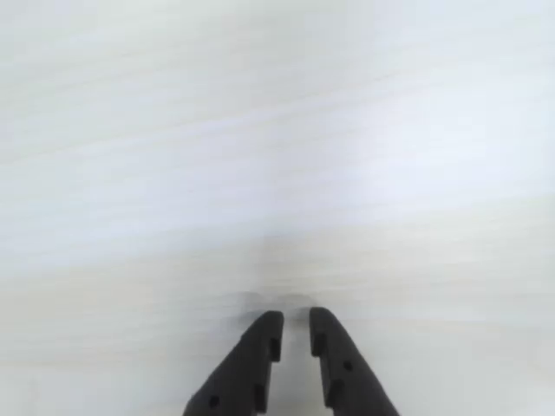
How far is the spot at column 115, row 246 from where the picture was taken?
13.1 centimeters

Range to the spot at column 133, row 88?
12.8 centimeters

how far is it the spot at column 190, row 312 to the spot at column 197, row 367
2.3 centimeters

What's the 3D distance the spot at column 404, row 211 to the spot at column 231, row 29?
9.8 centimeters

